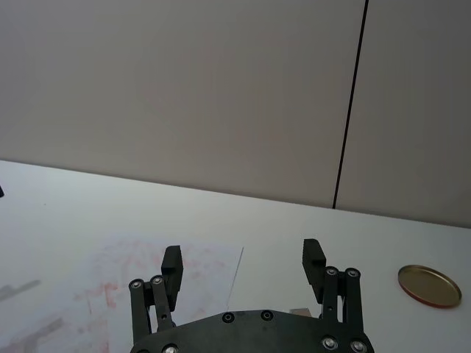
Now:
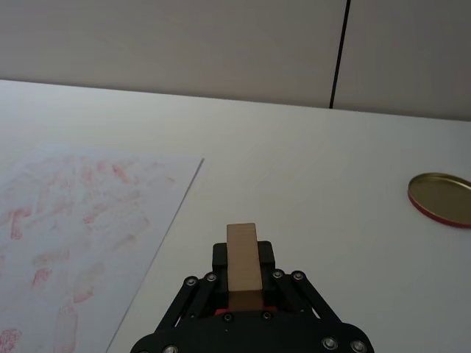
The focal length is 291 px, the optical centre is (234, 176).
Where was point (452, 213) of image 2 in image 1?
[430, 296]
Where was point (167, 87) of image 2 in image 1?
[204, 185]
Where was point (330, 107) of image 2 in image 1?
[333, 207]
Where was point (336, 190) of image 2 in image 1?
hidden
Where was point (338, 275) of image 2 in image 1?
hidden
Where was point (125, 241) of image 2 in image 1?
[196, 311]
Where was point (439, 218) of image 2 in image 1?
[422, 299]
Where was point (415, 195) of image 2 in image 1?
[403, 281]
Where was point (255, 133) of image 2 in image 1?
[279, 227]
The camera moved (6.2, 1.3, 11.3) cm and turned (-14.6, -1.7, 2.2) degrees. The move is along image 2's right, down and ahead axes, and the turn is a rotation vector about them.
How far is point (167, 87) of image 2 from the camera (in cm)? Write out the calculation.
Same point in image 1: (204, 185)
Lens distortion: small
Without the rotation = (204, 185) rotated by (14.6, 1.7, -2.2) degrees = (211, 111)
Disparity in x = 211 - 167 = 44 px
Pixels from centre = 211 - 234 = -23 px
Depth = (focal length × move right - pixels from centre × move ahead) / disparity = (291 × 6.2 - (-23) × 11.3) / 44 = (1804.2 - (-259.9)) / 44 = 2064.1 / 44 = 46.9 cm
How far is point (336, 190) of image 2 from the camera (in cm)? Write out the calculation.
Same point in image 1: hidden, so can't triangulate
Estimated depth ≈ 27.8 cm
